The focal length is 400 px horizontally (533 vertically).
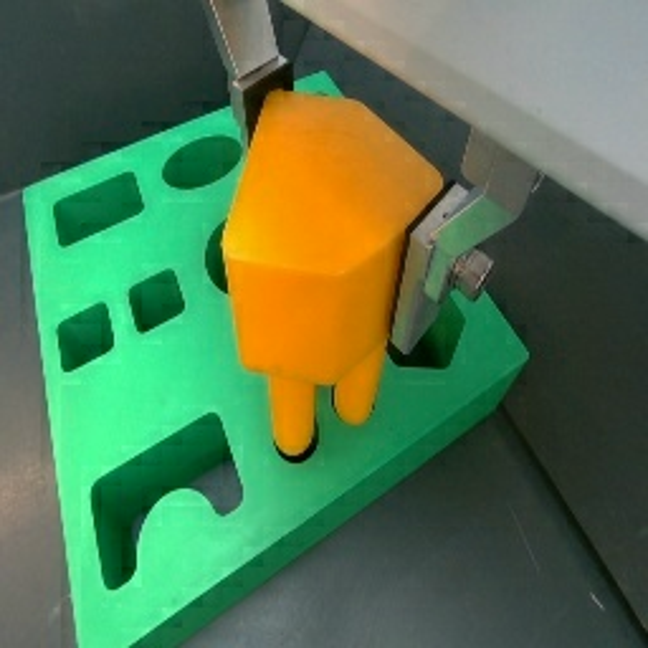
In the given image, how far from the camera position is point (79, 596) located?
0.521 feet

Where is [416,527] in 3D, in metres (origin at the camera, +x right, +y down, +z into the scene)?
(0.055, 0.085, 0.218)

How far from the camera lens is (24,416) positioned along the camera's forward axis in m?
0.244

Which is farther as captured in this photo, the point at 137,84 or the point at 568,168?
the point at 137,84

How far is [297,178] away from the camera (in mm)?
120

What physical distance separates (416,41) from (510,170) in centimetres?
3.4

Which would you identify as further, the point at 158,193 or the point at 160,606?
the point at 158,193

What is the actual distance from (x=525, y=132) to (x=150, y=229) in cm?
22.6

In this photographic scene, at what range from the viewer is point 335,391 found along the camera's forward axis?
186 millimetres

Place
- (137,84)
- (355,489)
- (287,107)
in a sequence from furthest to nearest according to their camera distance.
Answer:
1. (137,84)
2. (355,489)
3. (287,107)

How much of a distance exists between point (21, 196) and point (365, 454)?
327mm

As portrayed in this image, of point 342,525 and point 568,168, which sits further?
point 342,525

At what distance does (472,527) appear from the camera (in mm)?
219

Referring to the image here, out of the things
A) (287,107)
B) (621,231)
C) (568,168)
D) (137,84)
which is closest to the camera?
(568,168)

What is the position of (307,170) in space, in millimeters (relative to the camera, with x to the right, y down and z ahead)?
(-3, -36, 122)

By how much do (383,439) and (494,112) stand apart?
0.138 m

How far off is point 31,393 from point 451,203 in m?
0.267

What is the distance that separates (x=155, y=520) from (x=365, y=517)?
0.363ft

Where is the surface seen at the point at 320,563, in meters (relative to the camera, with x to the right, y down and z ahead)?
(0.002, 0.096, 0.210)

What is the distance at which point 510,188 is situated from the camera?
0.092 m

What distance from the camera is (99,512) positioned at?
0.592ft

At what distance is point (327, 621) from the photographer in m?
0.199

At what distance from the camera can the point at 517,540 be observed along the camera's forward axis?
0.216m
